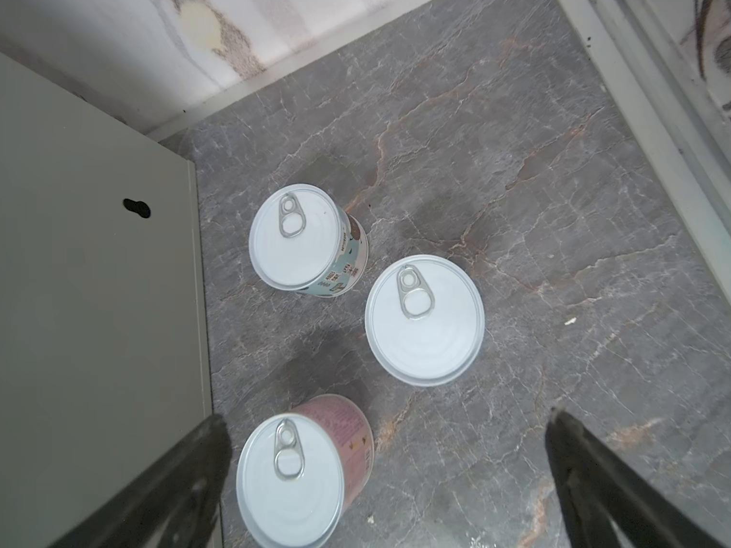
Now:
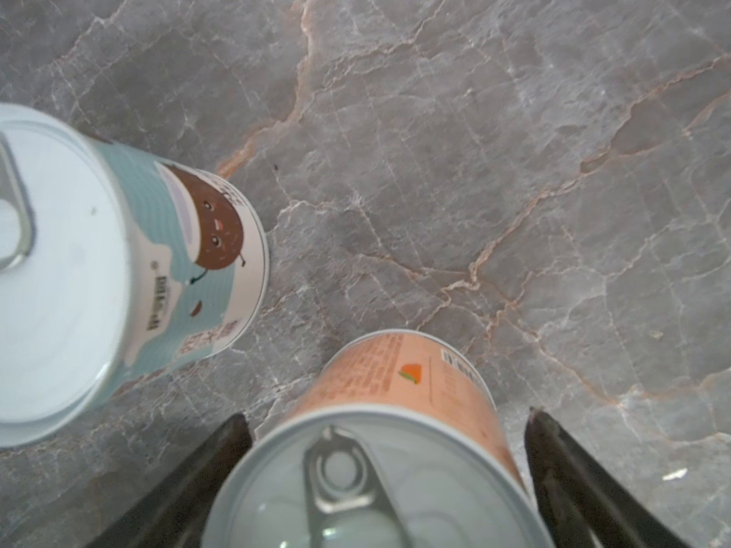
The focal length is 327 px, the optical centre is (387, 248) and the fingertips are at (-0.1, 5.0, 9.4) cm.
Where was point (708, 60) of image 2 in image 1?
[554, 137]
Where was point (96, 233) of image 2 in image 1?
[326, 220]
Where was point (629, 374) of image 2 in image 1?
[541, 276]
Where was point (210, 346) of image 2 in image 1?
[348, 278]
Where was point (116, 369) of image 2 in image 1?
[332, 262]
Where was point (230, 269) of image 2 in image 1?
[358, 242]
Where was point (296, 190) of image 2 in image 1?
[379, 214]
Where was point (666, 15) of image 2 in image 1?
[533, 122]
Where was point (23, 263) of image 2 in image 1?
[301, 233]
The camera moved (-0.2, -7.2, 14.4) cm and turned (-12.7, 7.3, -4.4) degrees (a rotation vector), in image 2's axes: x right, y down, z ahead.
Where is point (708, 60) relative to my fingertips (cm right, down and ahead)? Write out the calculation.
Same point in image 1: (554, 137)
Lens distortion: small
Without the rotation = (554, 137) rotated by (12.7, -7.3, 4.4) degrees = (529, 71)
Parallax in x = 529 - 708 = -179 px
Pixels from centre = 529 - 387 = 142 px
Depth = (focal length × move right - pixels from centre × move ahead) / parallax = (327 × (-0.2) - 142 × 14.4) / (-179) = (-65.4 - 2044.8) / (-179) = -2110.2 / (-179) = 11.8 cm
Right of the camera ≈ 11.7 cm
Down from the camera ≈ -6.4 cm
From the fingertips = (right, down, depth) - fingertips = (11.7, -6.4, 11.8) - (-0.1, 5.0, 9.4) = (11.8, -11.4, 2.4) cm
Between the fingers? no
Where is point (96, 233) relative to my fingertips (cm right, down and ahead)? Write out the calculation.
Same point in image 1: (326, 220)
Lens distortion: small
Without the rotation = (326, 220) rotated by (12.7, -7.3, 4.4) degrees = (283, 135)
Parallax in x = 283 - 96 = 187 px
Pixels from centre = 283 - 387 = -104 px
Depth = (focal length × move right - pixels from centre × move ahead) / parallax = (327 × (-0.2) - (-104) × 14.4) / 187 = (-65.4 - (-1497.6)) / 187 = 1432.2 / 187 = 7.7 cm
Right of the camera = (x - centre x) × depth / focal length = (96 - 387) × 7.7 / 327 = -6.9 cm
Down from the camera = (y - centre y) × depth / focal length = (233 - 248) × 7.7 / 327 = -0.4 cm
From the fingertips = (right, down, depth) - fingertips = (-6.9, -0.4, 7.7) - (-0.1, 5.0, 9.4) = (-6.8, -5.4, -1.7) cm
Between the fingers? no
